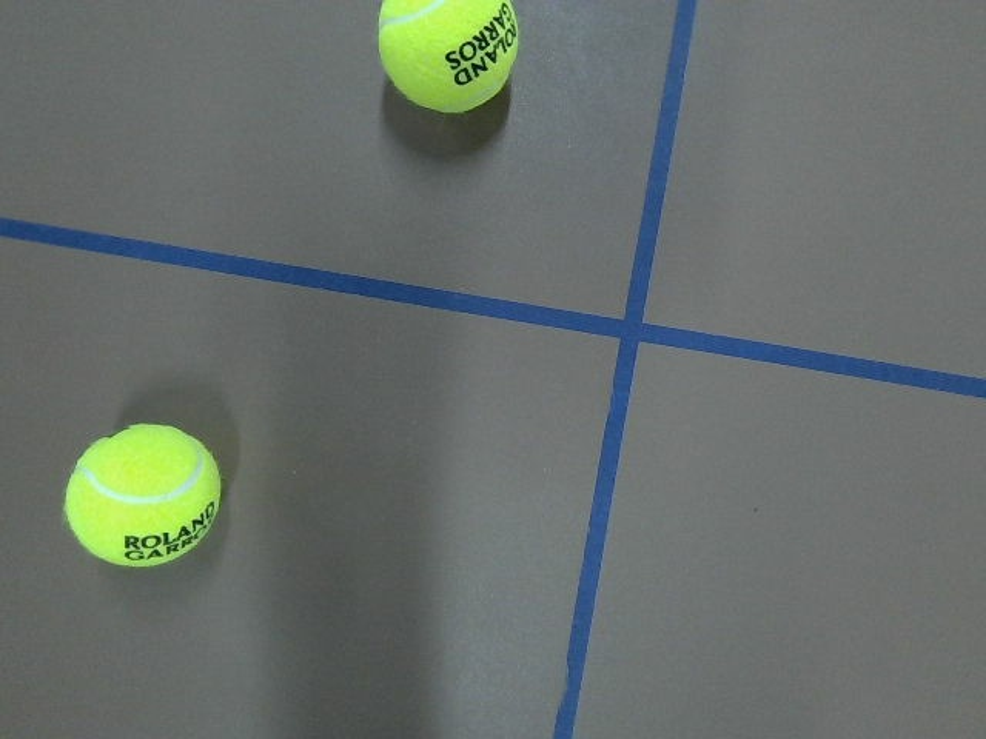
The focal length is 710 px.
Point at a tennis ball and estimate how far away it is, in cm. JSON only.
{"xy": [142, 493], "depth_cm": 32.2}
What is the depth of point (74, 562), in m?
0.385
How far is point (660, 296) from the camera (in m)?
0.384
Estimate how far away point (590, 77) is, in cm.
38.4
